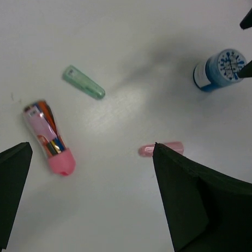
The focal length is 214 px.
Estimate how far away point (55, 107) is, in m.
0.389
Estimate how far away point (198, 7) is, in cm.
45.6
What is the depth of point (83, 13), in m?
0.413
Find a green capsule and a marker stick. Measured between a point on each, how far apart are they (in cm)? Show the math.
Green capsule: pixel (82, 82), depth ≈ 38.8 cm
Marker stick: pixel (47, 136), depth ≈ 34.5 cm
Difference across the image ≈ 10.9 cm
Depth difference = 38.8 - 34.5 = 4.3 cm
Straight-line distance = sqrt(difference across the image^2 + depth difference^2) = sqrt(10.9^2 + 4.3^2) = 11.7 cm
